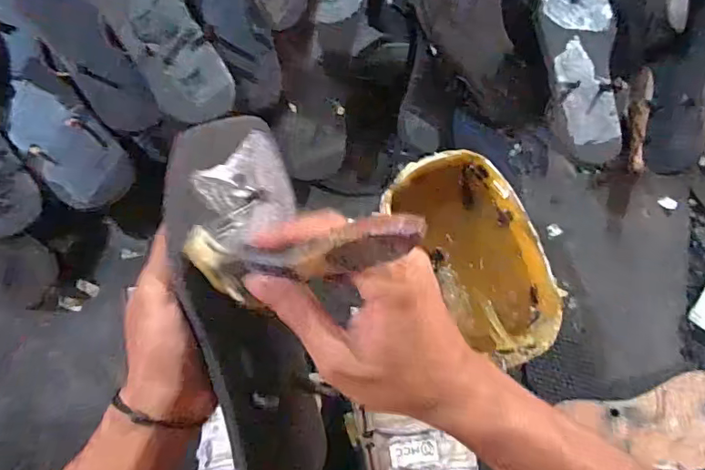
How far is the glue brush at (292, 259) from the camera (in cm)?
25.4
